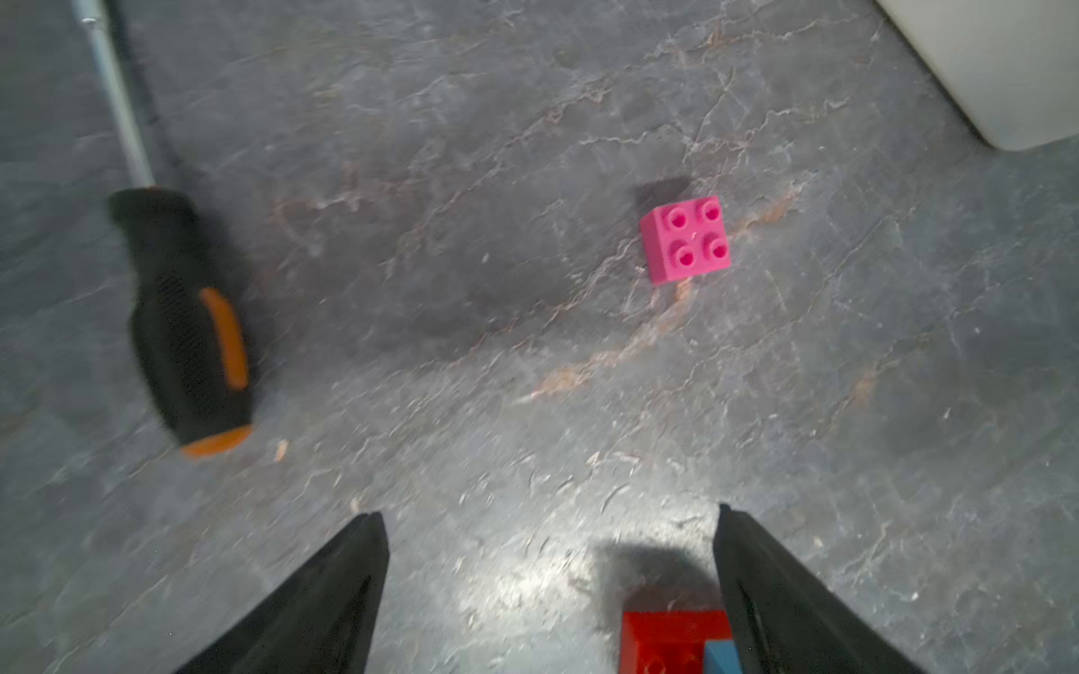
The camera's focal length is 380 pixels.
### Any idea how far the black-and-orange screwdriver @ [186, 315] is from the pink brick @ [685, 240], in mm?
Roughly 168 mm in a straight line.

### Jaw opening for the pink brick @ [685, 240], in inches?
Something like 1.3 in.

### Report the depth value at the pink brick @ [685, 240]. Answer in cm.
Somewhere near 14.9 cm.

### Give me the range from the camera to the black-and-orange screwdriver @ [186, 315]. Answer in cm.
Around 11.0 cm.

